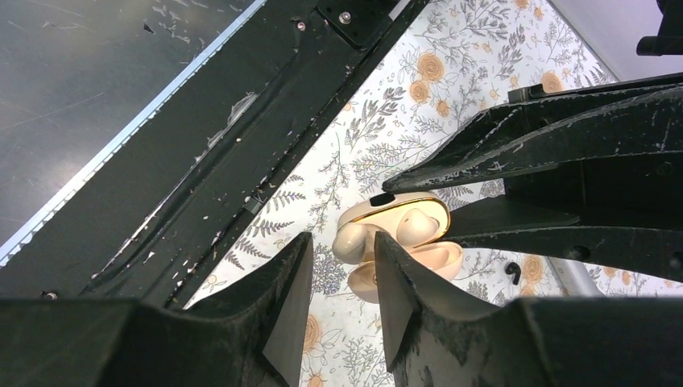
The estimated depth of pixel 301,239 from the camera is 13.5 cm.
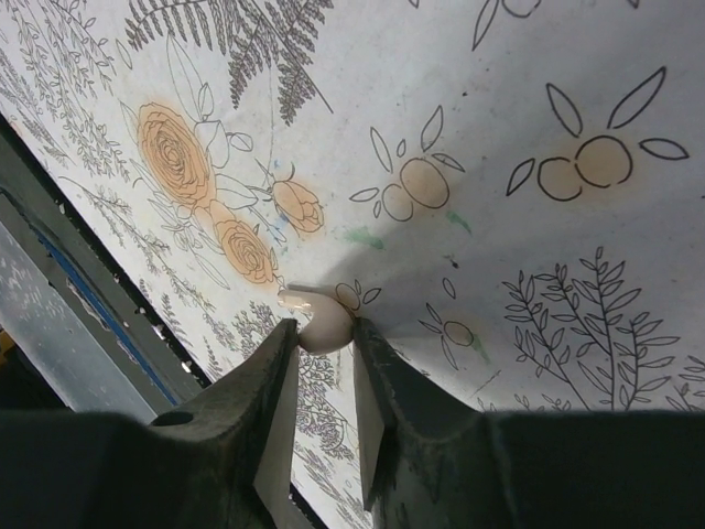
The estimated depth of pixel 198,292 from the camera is 21.1 cm.
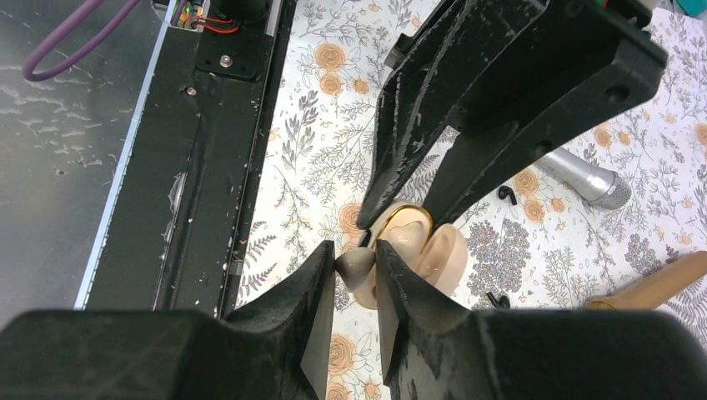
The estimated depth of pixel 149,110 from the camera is 39.6 cm.
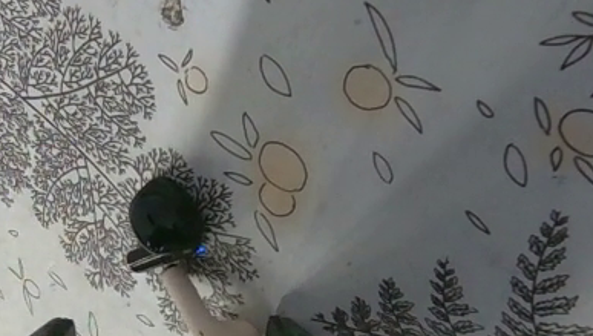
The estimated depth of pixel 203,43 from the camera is 13.1 cm.
